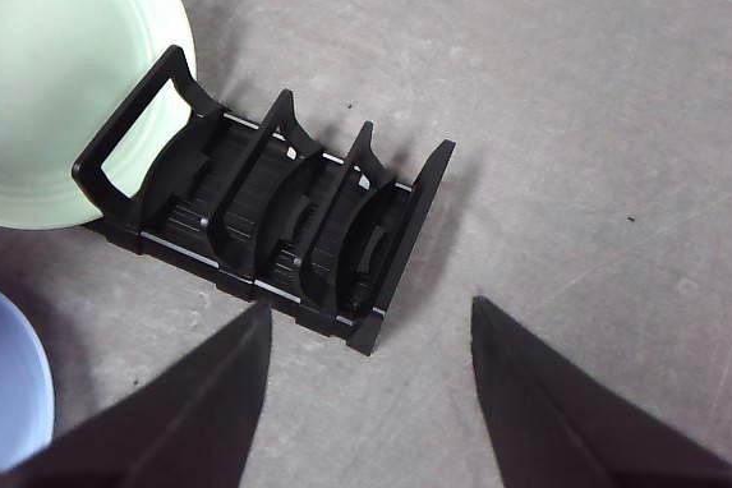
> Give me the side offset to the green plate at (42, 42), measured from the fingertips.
19.7 cm left or so.
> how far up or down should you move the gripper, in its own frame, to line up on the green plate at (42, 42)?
Go 2.3 cm up.
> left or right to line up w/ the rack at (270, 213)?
My answer: left.
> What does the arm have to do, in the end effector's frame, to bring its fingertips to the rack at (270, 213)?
It's 6.5 cm left, 8.2 cm down and 23.1 cm forward in the gripper's frame.
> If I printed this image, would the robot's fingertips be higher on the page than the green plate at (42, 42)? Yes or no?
No.
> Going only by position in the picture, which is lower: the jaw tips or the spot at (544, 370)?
In the picture, the spot at (544, 370) appears lower than the jaw tips.
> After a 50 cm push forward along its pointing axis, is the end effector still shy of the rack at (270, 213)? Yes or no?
No
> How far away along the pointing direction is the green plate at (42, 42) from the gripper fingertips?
25.0 cm.
